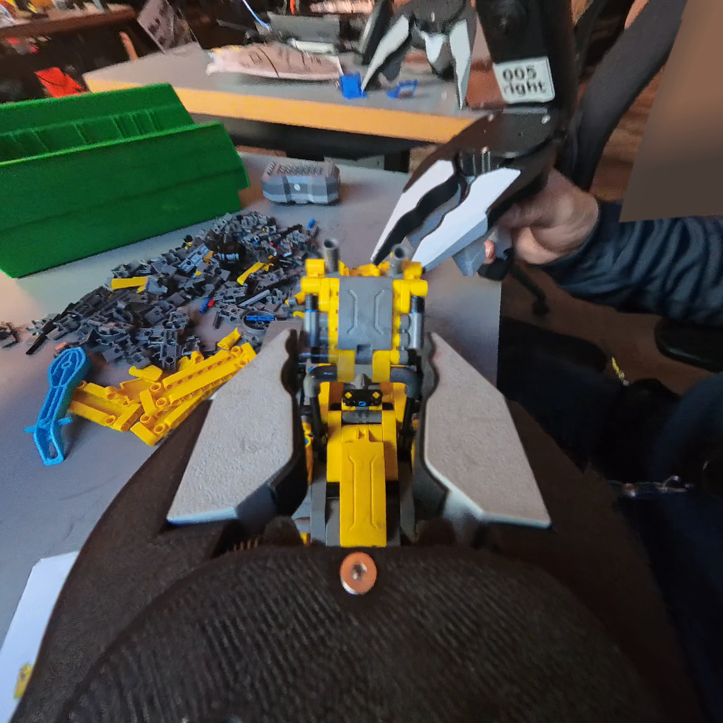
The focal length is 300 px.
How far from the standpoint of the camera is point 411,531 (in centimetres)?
15.8

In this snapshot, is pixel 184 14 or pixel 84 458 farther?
pixel 184 14

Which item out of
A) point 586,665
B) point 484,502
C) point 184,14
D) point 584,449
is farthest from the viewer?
point 184,14

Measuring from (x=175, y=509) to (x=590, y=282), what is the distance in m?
0.374

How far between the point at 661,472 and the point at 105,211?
0.573 m

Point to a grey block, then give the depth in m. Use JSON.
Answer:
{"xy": [301, 183], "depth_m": 0.403}

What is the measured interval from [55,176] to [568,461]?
456 millimetres

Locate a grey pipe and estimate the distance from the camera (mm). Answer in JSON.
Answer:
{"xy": [398, 253], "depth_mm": 141}

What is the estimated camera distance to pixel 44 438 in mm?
214

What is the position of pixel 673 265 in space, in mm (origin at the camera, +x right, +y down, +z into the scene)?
(282, -87, 275)

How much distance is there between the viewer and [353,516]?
6.11 inches

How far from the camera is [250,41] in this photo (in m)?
0.650

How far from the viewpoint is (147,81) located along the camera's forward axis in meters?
0.524

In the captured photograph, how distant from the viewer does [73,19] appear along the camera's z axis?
1.277m

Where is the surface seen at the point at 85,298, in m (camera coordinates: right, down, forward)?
(-0.269, -0.061, 0.295)

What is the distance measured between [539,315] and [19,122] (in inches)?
56.87

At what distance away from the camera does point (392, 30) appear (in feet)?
1.470

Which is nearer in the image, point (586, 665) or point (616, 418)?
point (586, 665)

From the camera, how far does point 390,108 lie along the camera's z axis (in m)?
0.441
